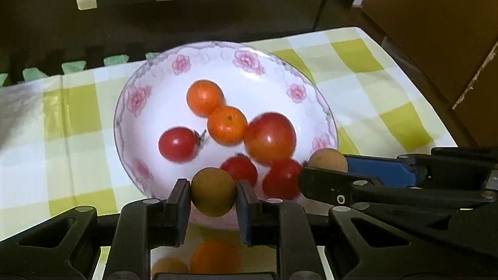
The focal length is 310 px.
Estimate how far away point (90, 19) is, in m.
0.269
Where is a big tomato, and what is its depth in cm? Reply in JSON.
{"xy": [269, 138], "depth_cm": 22.5}
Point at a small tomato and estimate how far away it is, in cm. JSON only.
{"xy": [176, 143], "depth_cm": 22.9}
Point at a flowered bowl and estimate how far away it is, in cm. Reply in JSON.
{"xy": [151, 92], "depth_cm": 26.5}
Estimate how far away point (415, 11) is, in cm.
67.2
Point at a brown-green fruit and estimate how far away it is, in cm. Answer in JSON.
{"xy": [213, 191], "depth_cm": 14.2}
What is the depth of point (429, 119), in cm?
30.6
